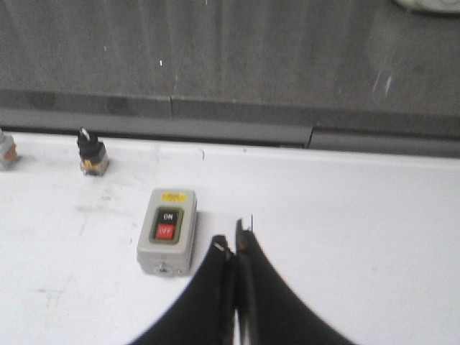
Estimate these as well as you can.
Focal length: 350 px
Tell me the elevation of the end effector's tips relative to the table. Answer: 28.1 cm
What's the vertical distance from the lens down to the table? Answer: 38.4 cm
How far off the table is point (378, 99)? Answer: 9.2 cm
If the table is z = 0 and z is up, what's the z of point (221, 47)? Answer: 8.9 cm
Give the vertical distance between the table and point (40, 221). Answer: 0.0 cm
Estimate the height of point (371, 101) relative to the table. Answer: 9.2 cm
